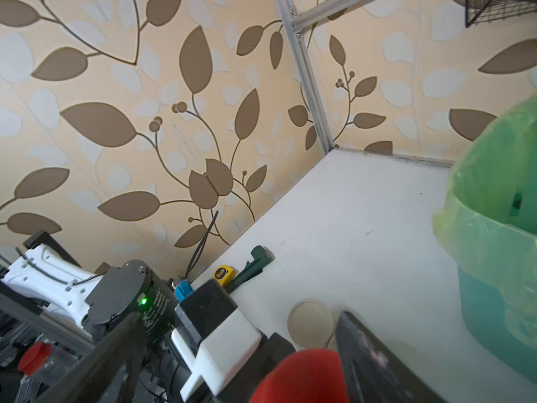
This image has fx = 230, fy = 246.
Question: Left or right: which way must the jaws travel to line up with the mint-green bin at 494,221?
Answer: right

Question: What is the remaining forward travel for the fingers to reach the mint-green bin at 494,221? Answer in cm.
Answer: 9.5 centimeters

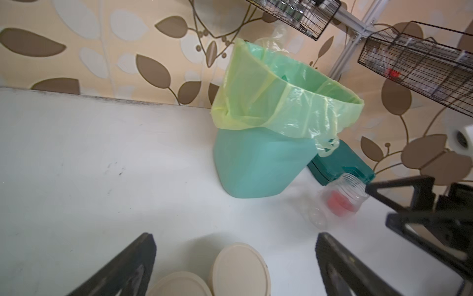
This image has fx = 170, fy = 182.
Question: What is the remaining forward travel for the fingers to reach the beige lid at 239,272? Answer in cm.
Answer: 6.0 centimeters

